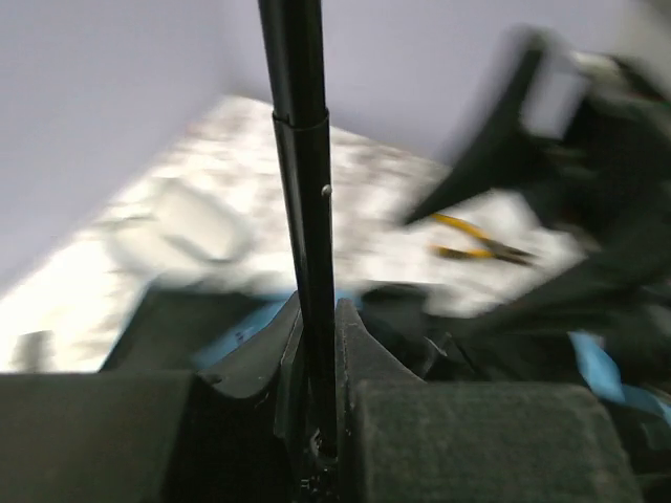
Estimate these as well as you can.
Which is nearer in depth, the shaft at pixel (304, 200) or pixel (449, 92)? the shaft at pixel (304, 200)
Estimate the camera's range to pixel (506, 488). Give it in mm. 29 mm
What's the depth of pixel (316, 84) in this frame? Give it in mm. 64 mm
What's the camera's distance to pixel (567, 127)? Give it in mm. 189 mm
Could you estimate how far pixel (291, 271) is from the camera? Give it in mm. 605 mm
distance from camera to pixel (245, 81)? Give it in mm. 854 mm
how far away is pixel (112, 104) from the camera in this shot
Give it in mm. 611 mm
